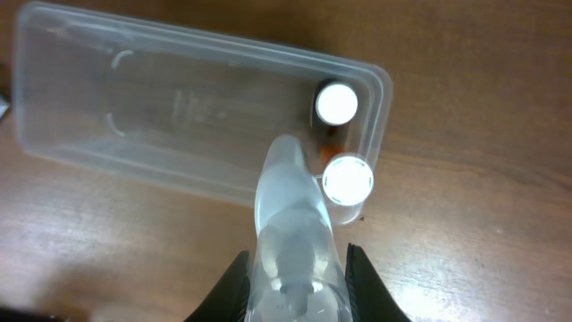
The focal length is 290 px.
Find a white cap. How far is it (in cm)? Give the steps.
Location: (336, 99)
Opposite edges: (315, 103), (357, 103)
Size in pixels = 357 - 315 = 42 px
True size ≈ 3.0 cm
Distance = focal length * true size / size in pixels = 290 * 3.0 / 42 = 20.7 cm
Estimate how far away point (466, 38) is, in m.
0.30
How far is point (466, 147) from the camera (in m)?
0.32
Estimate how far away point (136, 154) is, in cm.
35.9
